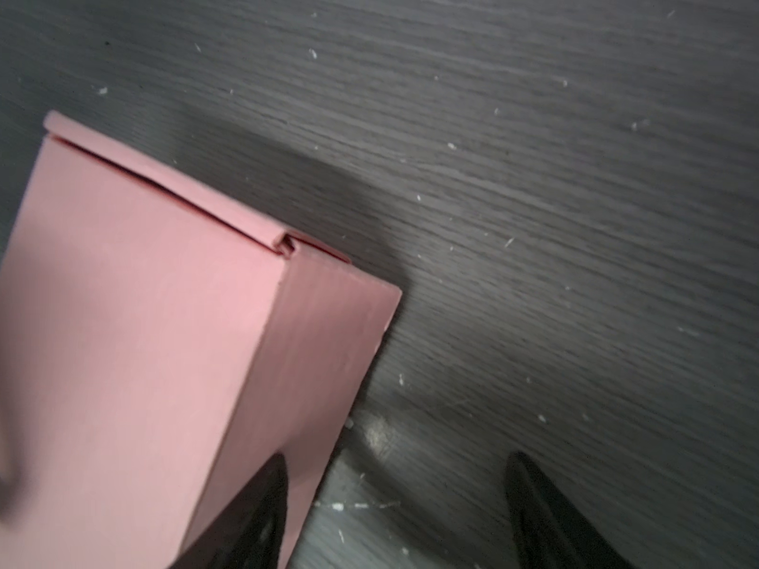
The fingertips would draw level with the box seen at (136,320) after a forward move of 0.6 inches.
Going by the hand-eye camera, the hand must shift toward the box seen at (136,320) up.
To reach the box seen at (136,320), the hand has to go left.
